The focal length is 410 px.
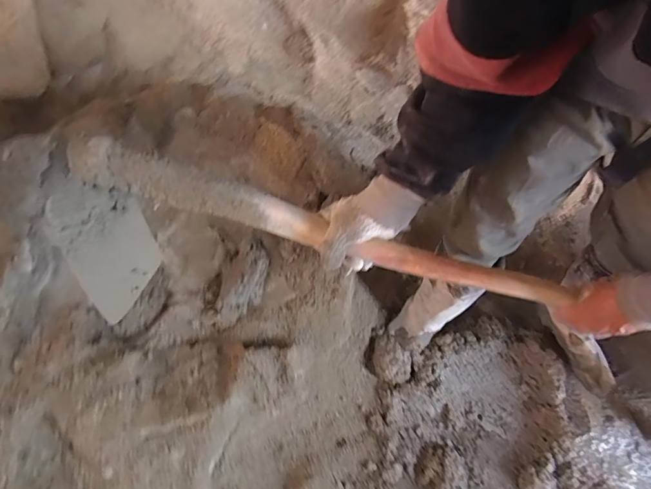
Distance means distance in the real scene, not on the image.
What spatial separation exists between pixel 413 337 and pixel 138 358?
1.996ft

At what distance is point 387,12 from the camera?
1459 millimetres

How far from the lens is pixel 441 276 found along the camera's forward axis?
565 mm

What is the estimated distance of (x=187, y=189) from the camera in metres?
0.515

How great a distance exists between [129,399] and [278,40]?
1.357 m

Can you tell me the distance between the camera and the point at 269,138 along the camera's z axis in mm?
1133

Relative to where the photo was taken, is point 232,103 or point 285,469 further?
point 232,103

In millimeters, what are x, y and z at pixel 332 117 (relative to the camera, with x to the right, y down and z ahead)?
(26, -438, 1408)

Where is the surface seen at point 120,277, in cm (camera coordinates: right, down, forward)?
(-32.0, 5.2, 63.5)

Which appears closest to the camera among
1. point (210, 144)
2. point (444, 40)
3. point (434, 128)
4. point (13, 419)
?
point (444, 40)

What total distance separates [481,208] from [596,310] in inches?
8.12

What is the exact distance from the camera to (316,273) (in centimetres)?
93.9

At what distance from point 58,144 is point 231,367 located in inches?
31.19

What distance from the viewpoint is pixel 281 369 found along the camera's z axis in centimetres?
85.3

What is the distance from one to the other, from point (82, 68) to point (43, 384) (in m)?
1.105

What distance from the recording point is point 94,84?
1421mm

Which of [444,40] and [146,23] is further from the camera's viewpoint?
[146,23]

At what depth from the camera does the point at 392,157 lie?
0.471m

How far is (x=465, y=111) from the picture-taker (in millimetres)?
416

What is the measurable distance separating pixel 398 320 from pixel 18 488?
880 millimetres

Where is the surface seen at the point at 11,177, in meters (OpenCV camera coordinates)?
(-0.792, -0.170, 1.024)

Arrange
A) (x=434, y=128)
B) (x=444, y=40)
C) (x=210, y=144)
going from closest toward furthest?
(x=444, y=40), (x=434, y=128), (x=210, y=144)

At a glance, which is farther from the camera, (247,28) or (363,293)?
(247,28)
